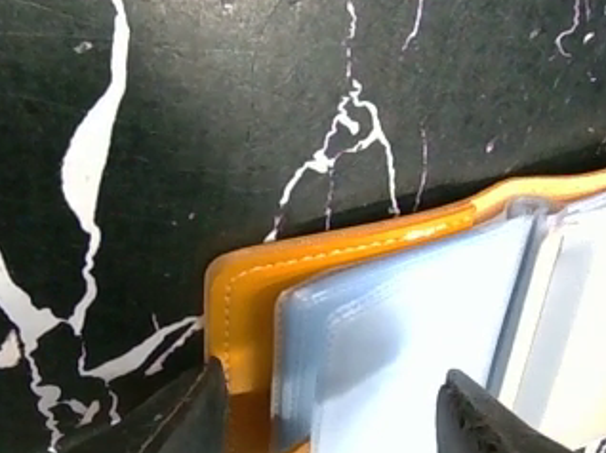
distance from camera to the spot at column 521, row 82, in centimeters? 14.9 cm
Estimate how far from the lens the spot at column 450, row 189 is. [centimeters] 15.6 cm
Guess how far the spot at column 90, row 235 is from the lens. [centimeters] 11.9 cm
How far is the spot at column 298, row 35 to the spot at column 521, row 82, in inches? 2.1 in
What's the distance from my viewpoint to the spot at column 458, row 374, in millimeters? 132 mm
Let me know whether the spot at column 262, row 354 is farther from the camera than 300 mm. No
